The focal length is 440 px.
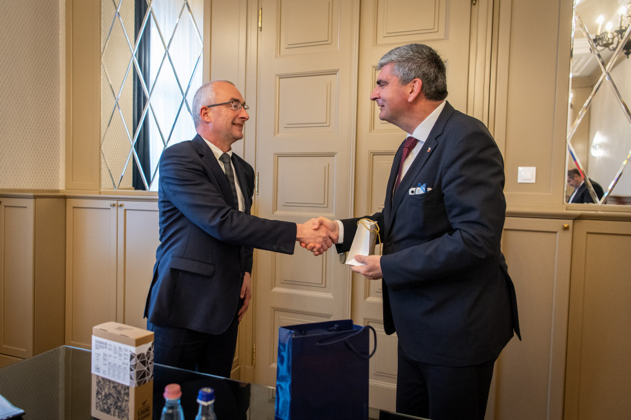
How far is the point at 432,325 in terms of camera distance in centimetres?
123

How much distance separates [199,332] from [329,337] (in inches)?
31.9

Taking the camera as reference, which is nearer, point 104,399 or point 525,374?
point 104,399

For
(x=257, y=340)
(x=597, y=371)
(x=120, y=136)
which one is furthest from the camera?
(x=120, y=136)

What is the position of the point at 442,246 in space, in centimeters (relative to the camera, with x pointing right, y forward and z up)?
(34, 117, -10)

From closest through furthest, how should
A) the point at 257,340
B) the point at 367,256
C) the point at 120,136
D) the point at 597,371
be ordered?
the point at 367,256, the point at 597,371, the point at 257,340, the point at 120,136

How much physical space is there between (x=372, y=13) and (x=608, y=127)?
4.27ft

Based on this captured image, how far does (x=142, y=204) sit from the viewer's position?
9.11 ft

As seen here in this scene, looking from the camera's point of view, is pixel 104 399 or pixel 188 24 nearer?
pixel 104 399

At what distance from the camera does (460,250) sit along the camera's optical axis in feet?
3.74

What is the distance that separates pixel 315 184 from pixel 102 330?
1.67 m

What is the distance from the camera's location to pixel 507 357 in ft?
6.83

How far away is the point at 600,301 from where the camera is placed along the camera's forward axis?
6.61 feet

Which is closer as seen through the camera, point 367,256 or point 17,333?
point 367,256

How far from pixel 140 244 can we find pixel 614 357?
8.72 feet

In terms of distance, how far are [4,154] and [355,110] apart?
2.26m

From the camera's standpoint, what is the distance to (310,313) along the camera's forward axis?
8.34 feet

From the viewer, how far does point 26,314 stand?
110 inches

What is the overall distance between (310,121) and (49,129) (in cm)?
190

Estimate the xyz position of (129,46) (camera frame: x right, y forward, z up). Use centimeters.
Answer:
(-130, 306, 115)

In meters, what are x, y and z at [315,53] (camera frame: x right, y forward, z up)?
(0.00, 2.48, 0.89)

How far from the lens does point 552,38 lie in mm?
2047

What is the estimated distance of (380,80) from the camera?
56.4 inches
